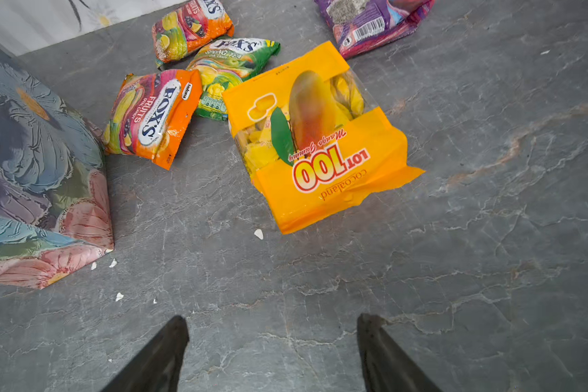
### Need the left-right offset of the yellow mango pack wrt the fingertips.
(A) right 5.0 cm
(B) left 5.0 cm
A

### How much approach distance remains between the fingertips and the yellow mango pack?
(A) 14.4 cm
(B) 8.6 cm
A

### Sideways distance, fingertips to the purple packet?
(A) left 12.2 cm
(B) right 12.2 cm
B

